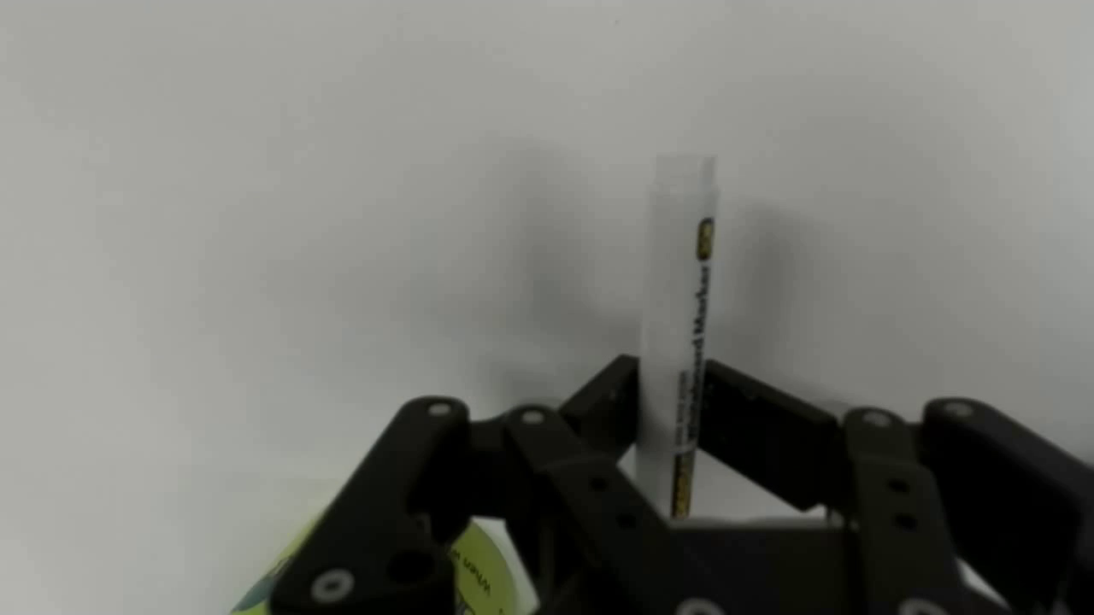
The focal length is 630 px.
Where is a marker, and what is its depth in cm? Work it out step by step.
Position in the image: (682, 299)
Opposite edges: (640, 333), (703, 338)
Size in pixels = √((703 - 640)² + (338 - 333)²) = 63 px
Real size ≈ 1.4 cm
Distance from the camera = focal length × real size / size in pixels = 630 × 1.4 / 63 = 14.0 cm
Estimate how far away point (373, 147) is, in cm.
18.4
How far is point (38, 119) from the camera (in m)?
0.196
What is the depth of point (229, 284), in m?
0.203
